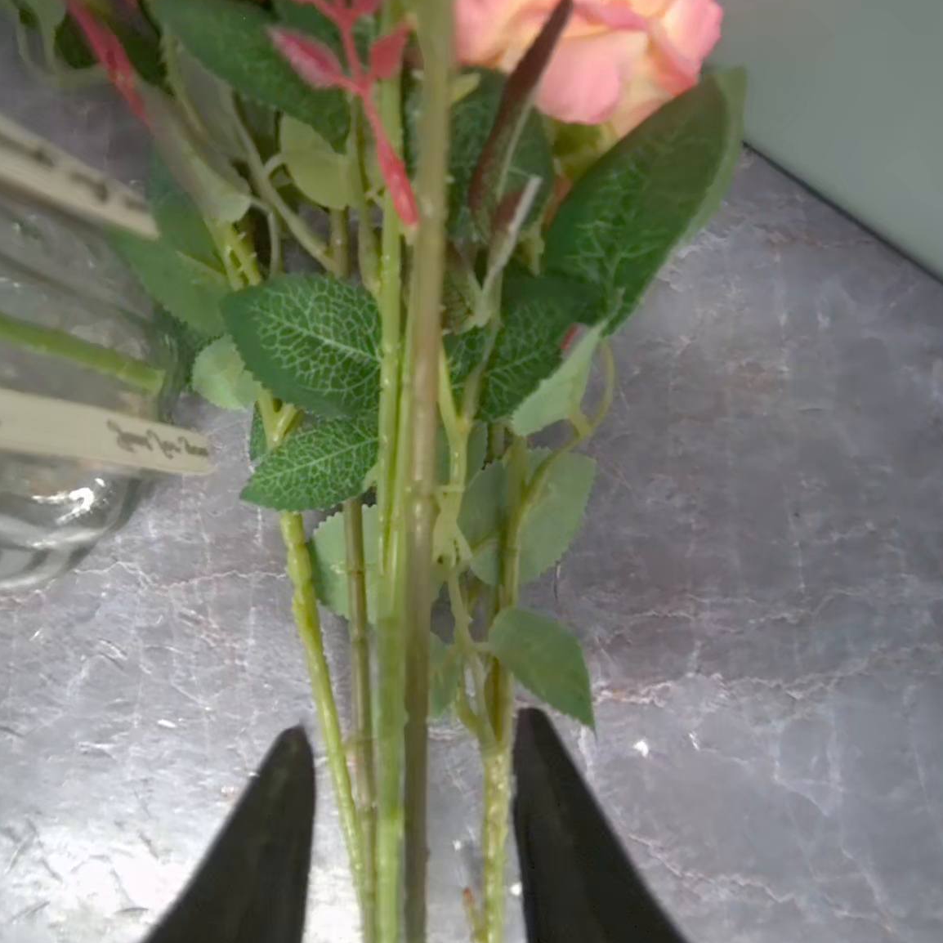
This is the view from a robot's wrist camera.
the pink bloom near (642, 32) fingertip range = 14.3 centimetres
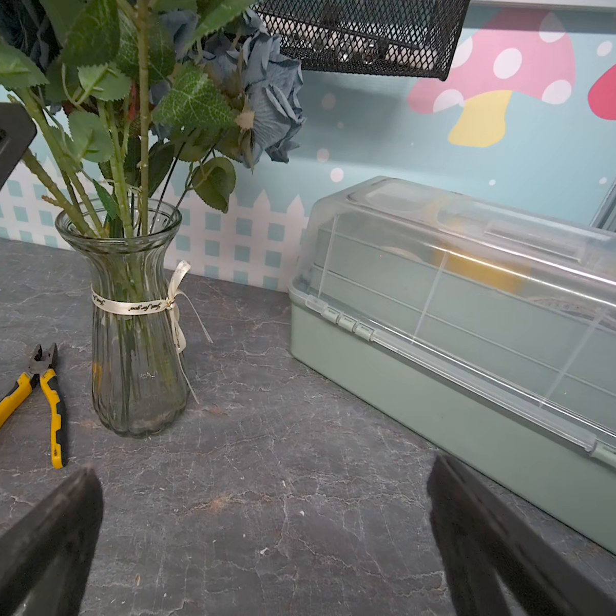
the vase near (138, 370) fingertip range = 25.9 centimetres
